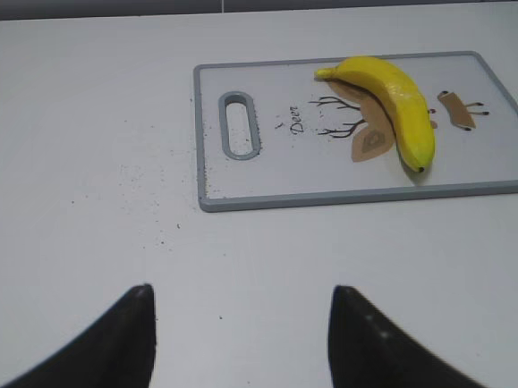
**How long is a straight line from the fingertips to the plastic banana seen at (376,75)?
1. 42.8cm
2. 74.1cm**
1. 42.8cm

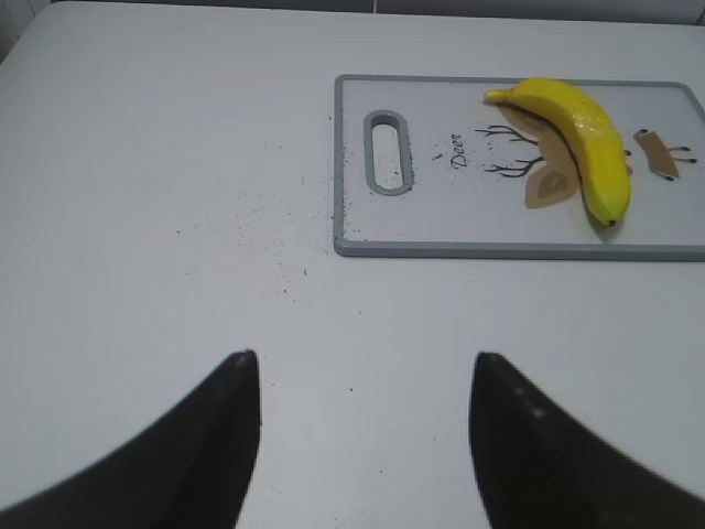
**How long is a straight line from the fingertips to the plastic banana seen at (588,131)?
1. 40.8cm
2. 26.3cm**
1. 40.8cm

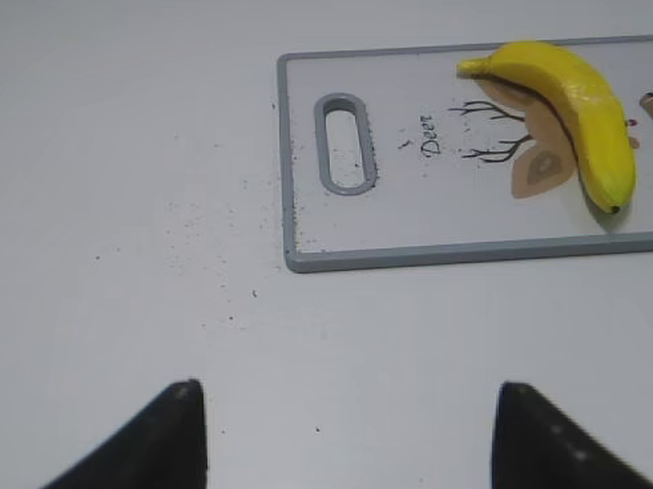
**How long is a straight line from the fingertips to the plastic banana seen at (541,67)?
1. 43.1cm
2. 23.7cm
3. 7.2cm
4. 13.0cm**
1. 43.1cm

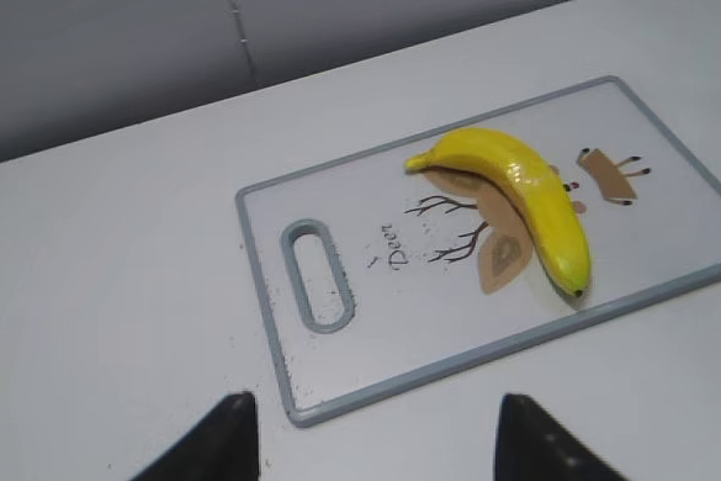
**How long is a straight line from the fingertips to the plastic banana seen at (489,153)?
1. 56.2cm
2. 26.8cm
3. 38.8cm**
3. 38.8cm

